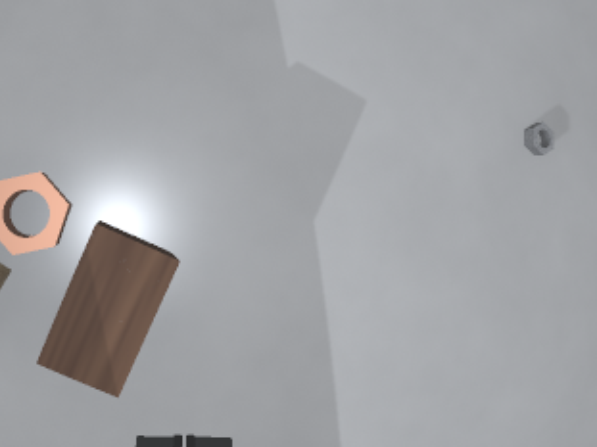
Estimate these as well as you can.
Prompt: distance camera the block @ (108, 309)
(in meters) Answer in a sentence.
Response: That's 0.203 metres.

Prompt: Camera-to-surface at (507, 438) range, in meters? Tell me briefly.
Response: Somewhere near 0.317 metres.

Prompt: Tell me: the nut @ (4, 217) or the surface at (365, 336), which is nearer the camera? Answer in a sentence.
Response: The nearer one is the nut @ (4, 217).

Prompt: Which has the larger depth value, the surface at (586, 396) or the surface at (306, 58)? Answer in a sentence.
Response: It would be the surface at (586, 396).

Prompt: The surface at (286, 37) is how far from the camera, in meters? Tell me briefly.
Response: 0.267 metres or so.

Prompt: Depth estimate for the surface at (507, 286), please. (in meters) Tell me briefly.
Response: Estimated at 0.310 metres.

Prompt: The surface at (455, 181) — depth, in meters? Answer in a sentence.
Response: I'd say 0.296 metres.

